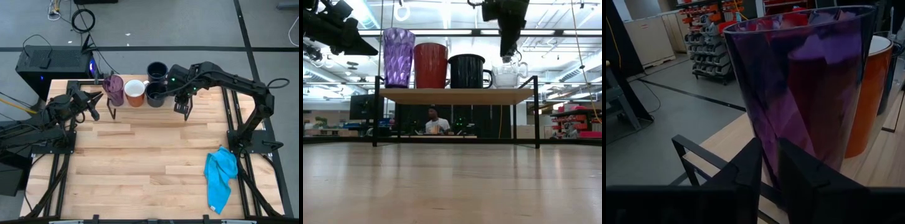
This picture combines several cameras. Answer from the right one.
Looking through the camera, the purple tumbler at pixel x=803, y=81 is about 0.3 feet away.
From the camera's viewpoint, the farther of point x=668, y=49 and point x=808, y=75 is point x=668, y=49.
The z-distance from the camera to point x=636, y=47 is 13.8 feet.
